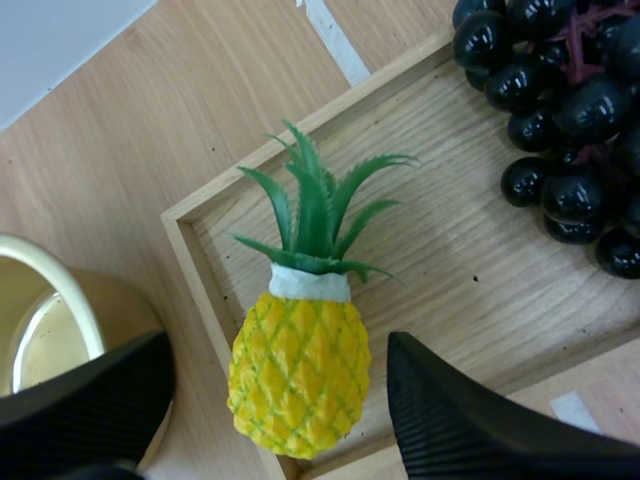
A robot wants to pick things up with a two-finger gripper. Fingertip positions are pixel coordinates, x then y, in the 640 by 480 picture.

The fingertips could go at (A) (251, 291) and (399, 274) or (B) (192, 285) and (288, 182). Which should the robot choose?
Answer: A

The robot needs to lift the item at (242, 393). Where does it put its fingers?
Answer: [[229, 316], [413, 278]]

